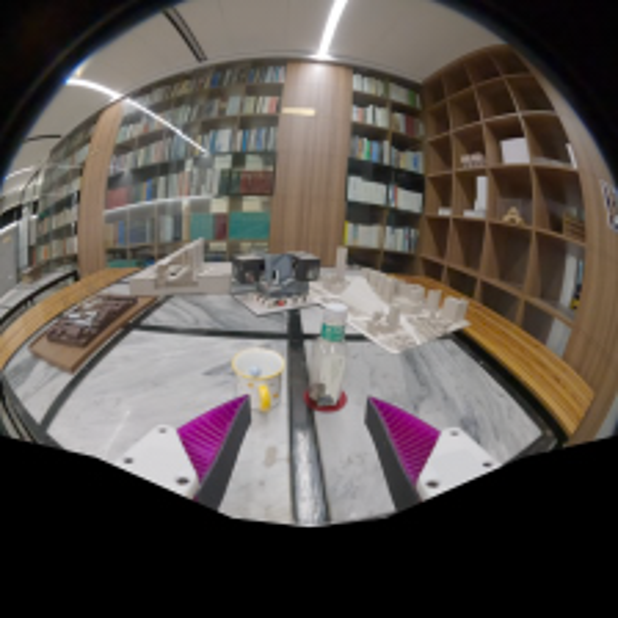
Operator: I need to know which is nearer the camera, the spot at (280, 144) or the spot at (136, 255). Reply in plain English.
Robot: Between the spot at (280, 144) and the spot at (136, 255), the one more in the foreground is the spot at (280, 144).
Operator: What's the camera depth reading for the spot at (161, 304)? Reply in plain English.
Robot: Judging by eye, the spot at (161, 304) is 2.9 ft from the camera.
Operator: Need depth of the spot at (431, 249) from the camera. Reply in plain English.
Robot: Seen from the camera, the spot at (431, 249) lies at a depth of 8.5 ft.
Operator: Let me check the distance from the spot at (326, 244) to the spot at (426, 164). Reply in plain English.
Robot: The 3D distance between the spot at (326, 244) and the spot at (426, 164) comes to 5.3 ft.
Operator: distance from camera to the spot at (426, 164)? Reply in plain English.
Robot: The depth of the spot at (426, 164) is 7.4 ft.
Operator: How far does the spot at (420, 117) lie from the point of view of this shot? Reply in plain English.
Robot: The distance from the camera to the spot at (420, 117) is 6.7 ft.
